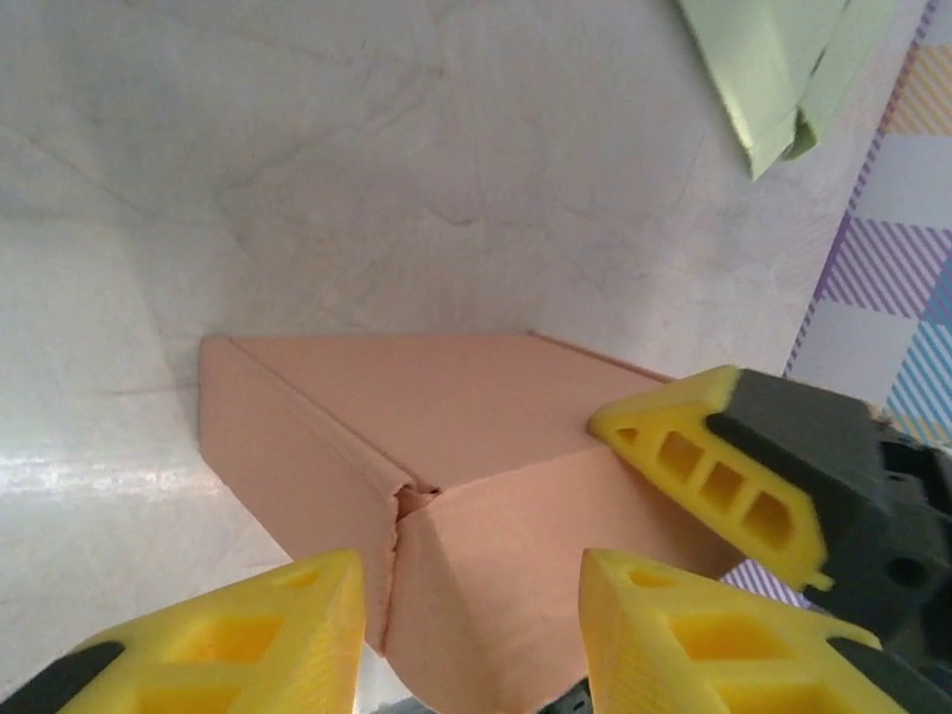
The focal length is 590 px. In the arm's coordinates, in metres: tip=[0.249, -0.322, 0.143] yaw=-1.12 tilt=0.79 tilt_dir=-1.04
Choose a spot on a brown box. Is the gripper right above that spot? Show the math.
Brown box: pixel (438, 454)
Spot straight below the gripper: (381, 515)
Offset right in the picture ~ 0.020 m
Offset up in the picture ~ 0.002 m
Picture right, in the arm's axes = (cos(yaw), sin(yaw)) = (cos(-1.12), sin(-1.12)) = (0.436, -0.900)
Picture up, in the arm's axes = (-sin(yaw), cos(yaw)) = (0.900, 0.436)
Move = offset right * picture right + offset up * picture up = 0.020 * (0.436, -0.900) + 0.002 * (0.900, 0.436) = (0.011, -0.017) m
Target = tip + move = (0.249, -0.322) + (0.011, -0.017) = (0.260, -0.339) m
Length of the move = sqrt(0.011**2 + (-0.017)**2) = 0.02025 m
Lined up (within 0.02 m)? 0.02025 >= 0.02, so no
